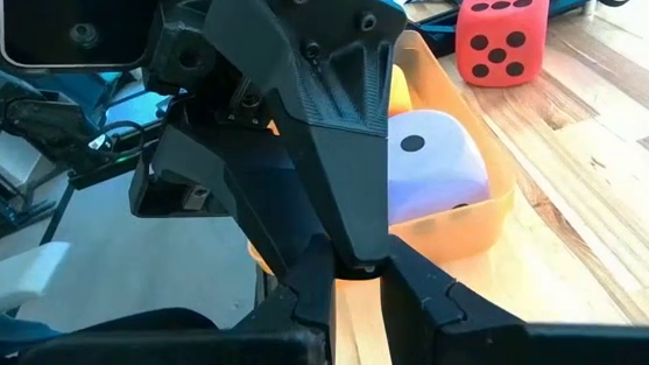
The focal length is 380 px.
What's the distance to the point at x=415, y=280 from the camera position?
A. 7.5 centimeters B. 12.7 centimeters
A.
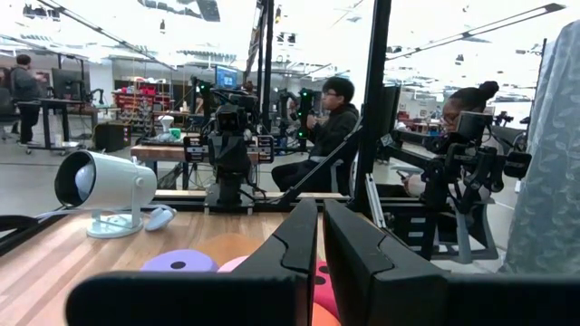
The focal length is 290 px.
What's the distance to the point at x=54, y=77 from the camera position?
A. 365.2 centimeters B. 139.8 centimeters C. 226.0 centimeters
A.
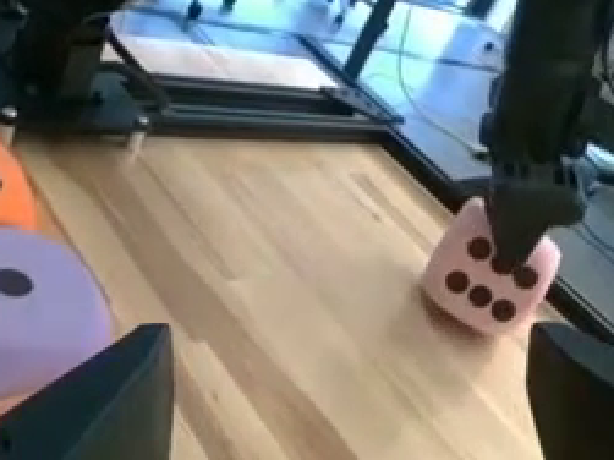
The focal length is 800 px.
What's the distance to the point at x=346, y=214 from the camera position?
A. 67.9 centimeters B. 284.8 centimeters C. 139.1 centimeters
A.
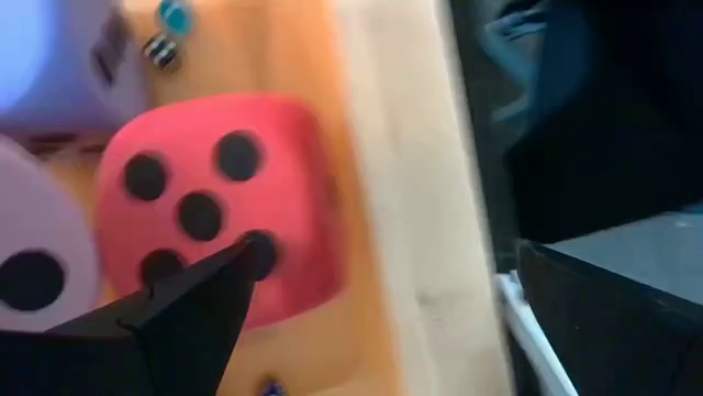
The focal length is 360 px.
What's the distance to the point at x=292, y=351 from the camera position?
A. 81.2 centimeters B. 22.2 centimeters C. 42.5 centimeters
B.
